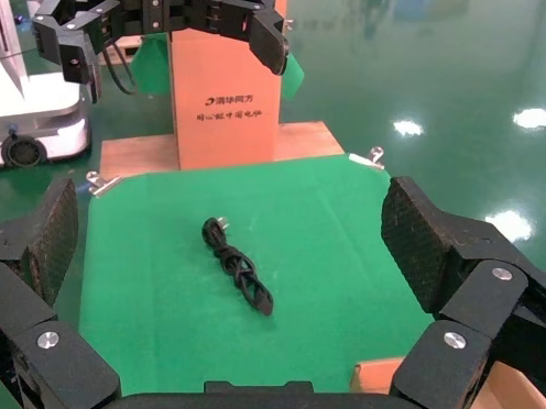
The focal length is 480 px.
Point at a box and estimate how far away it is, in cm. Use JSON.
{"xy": [227, 87], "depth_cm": 174.7}
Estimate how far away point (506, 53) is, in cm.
278.9
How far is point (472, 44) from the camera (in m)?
2.91
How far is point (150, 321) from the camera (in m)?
0.67
